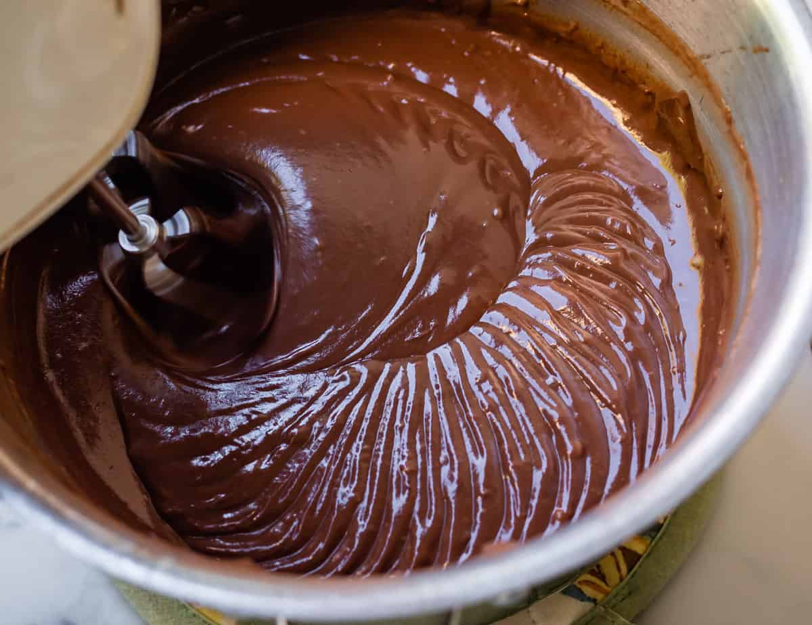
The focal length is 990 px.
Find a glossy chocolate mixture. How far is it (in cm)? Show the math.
Position in the image: (406, 297)
Edge pixels: (65, 443), (703, 175)
Size in pixels = √((703 - 65)² + (443 - 175)²) = 692 px
Real size ≈ 19.0 cm
Distance = focal length · real size / size in pixels = 990 · 19.0 / 692 = 27.2 cm
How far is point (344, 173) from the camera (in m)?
0.289
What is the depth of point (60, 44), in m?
0.218
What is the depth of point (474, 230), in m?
0.279
